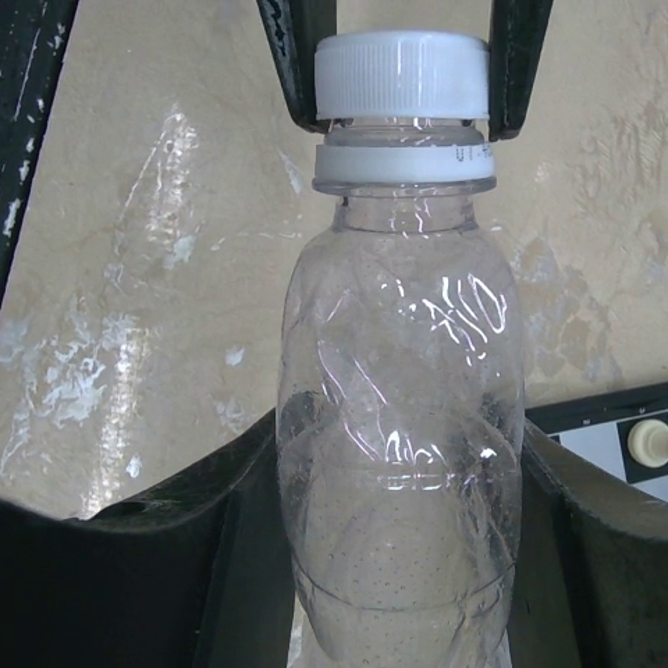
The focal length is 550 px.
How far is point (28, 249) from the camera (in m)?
0.256
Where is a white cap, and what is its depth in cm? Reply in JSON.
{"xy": [372, 75], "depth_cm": 8.0}
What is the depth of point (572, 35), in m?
0.343
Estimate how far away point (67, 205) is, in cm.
26.2
